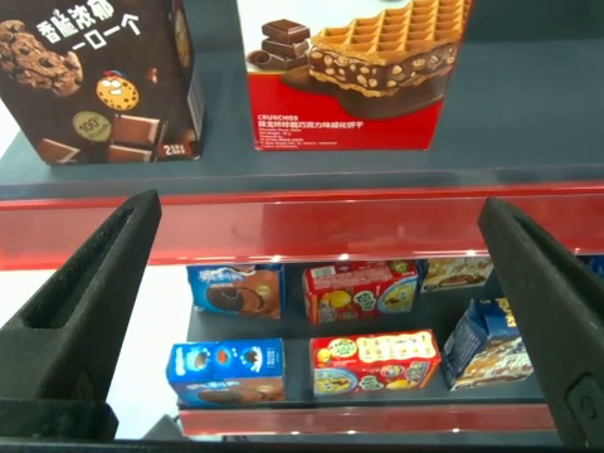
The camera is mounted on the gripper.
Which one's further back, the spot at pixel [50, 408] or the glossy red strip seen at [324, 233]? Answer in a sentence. The glossy red strip seen at [324, 233] lies farther out.
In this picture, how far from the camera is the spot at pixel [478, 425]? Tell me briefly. Roughly 527 mm from the viewpoint.
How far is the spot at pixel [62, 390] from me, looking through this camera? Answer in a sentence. The spot at pixel [62, 390] sits about 72 mm away.
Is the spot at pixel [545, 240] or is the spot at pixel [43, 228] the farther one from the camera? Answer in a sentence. It would be the spot at pixel [43, 228].
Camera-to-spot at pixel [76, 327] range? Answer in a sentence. It's roughly 78 mm from the lens.
